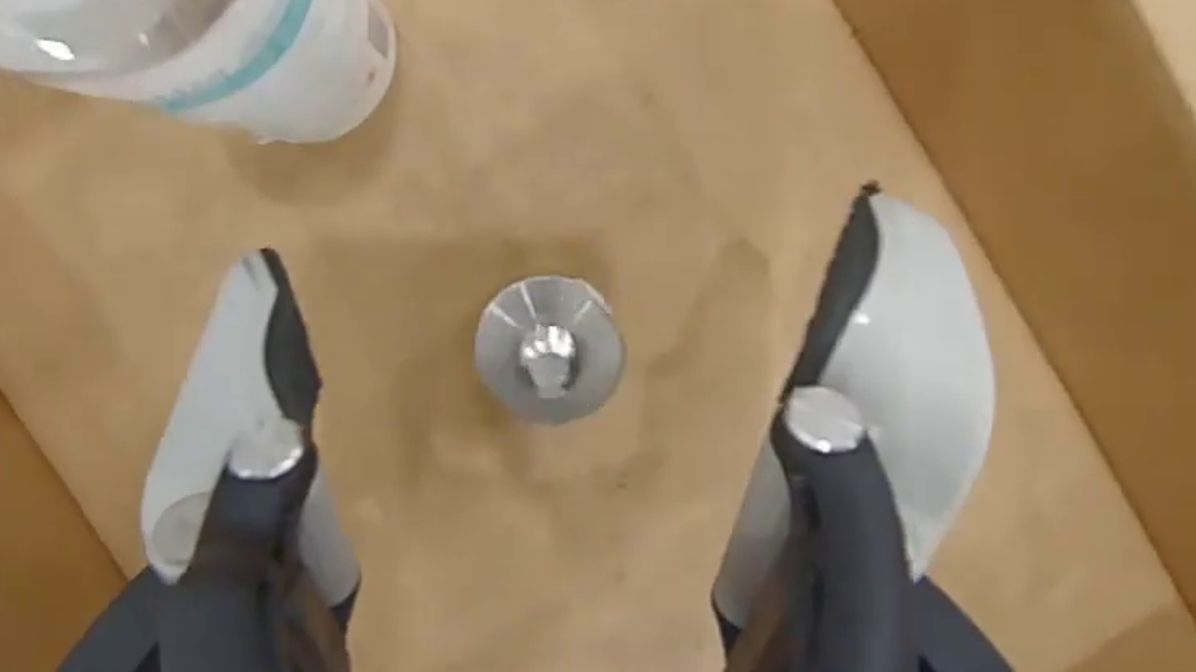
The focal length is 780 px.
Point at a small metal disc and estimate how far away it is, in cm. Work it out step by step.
Pixel: (547, 348)
Opposite edges: (517, 283), (579, 417)
Size in the image = sqrt((579 - 517)^2 + (417 - 283)^2) = 148 px
Actual size: about 2.5 cm
Distance = focal length * actual size / size in the image = 780 * 2.5 / 148 = 13.2 cm
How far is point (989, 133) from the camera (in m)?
0.146
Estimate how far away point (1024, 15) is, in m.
0.122
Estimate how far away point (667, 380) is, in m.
0.173
